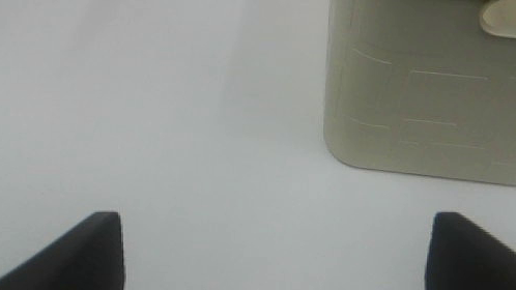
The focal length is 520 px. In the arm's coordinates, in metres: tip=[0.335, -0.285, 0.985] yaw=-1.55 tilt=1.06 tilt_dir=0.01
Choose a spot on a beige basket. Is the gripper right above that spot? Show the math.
Beige basket: pixel (442, 102)
Going straight down, the gripper lands: below the image
Offset right in the image: about 0.118 m
Offset up in the image: about 0.170 m
Image right, in the arm's axes = (cos(yaw), sin(yaw)) = (cos(-1.55), sin(-1.55)) = (0.021, -1.000)
Image up, in the arm's axes = (-sin(yaw), cos(yaw)) = (1.000, 0.021)
Move = offset right * image right + offset up * image up = 0.118 * (0.021, -1.000) + 0.170 * (1.000, 0.021) = (0.172, -0.114) m
New position = tip + move = (0.335, -0.285) + (0.172, -0.114) = (0.507, -0.399) m
Distance to move = sqrt(0.172^2 + (-0.114)^2) = 0.206 m
Lined up (within 0.02 m)? 0.206 >= 0.02, so no
